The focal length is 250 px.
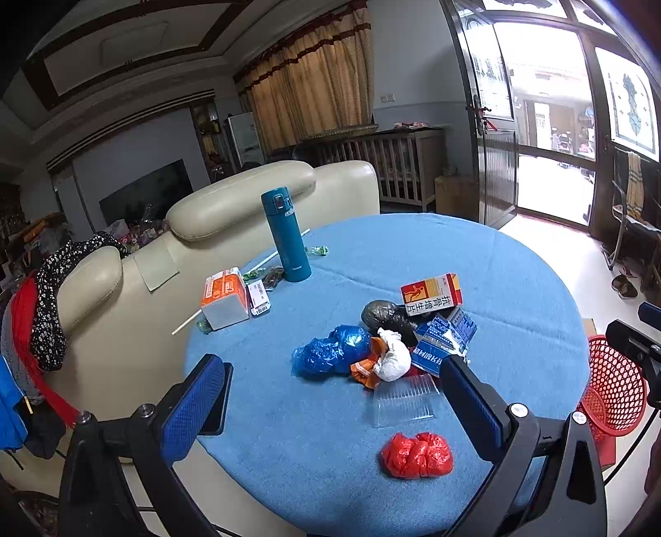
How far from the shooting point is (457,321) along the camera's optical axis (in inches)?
13.67

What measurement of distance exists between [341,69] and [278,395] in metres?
3.385

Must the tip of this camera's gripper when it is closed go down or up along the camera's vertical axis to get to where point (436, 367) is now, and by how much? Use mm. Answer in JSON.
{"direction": "down", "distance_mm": 71}

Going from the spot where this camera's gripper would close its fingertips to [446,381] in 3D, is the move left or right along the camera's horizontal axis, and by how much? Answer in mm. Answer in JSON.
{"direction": "right", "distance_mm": 52}

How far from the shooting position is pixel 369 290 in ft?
1.718

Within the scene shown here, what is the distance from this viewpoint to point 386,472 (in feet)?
0.750

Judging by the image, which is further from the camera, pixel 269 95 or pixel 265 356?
pixel 269 95

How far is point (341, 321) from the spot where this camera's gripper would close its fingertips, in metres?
0.335

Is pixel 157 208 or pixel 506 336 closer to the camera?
pixel 506 336

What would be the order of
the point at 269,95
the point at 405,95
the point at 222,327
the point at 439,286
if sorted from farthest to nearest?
the point at 269,95 → the point at 405,95 → the point at 222,327 → the point at 439,286

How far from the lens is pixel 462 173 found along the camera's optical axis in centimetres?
211.7

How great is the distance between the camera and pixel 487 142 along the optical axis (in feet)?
4.311

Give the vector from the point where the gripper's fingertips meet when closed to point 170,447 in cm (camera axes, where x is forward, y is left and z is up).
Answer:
(-7.5, 5.0, -1.7)

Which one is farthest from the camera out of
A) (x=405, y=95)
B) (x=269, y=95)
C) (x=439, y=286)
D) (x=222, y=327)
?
(x=269, y=95)

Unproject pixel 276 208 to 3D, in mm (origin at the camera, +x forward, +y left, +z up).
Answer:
(508, 113, 158)

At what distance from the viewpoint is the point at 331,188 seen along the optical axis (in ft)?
3.060

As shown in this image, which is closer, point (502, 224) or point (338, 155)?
point (502, 224)

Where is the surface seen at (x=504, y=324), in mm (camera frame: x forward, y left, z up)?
(361, -302, -70)

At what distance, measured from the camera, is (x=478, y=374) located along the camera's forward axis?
11.97 inches

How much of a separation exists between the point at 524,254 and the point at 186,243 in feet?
3.034

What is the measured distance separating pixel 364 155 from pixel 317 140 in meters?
0.559

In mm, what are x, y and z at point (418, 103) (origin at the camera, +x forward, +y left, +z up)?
(2064, -929, 1908)

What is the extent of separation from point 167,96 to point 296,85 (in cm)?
227.1

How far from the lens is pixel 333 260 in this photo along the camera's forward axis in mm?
665

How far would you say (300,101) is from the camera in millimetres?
2958

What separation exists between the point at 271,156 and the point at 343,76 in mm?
2039

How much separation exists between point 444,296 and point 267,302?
14.12 inches
